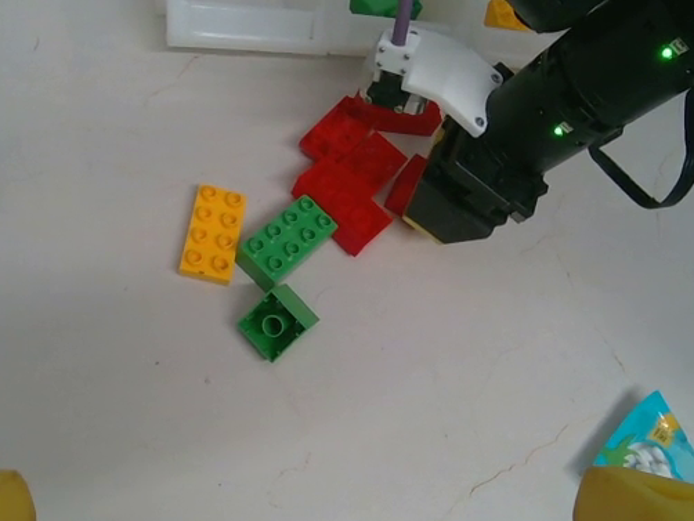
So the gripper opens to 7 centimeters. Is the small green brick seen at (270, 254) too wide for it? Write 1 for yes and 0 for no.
0
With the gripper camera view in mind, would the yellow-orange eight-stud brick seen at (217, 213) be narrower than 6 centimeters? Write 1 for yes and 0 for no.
1
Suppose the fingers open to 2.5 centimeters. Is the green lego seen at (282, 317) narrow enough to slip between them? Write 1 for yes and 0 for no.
0
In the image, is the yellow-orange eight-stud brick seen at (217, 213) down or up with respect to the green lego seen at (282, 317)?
up
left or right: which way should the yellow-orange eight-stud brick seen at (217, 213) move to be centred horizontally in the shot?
right
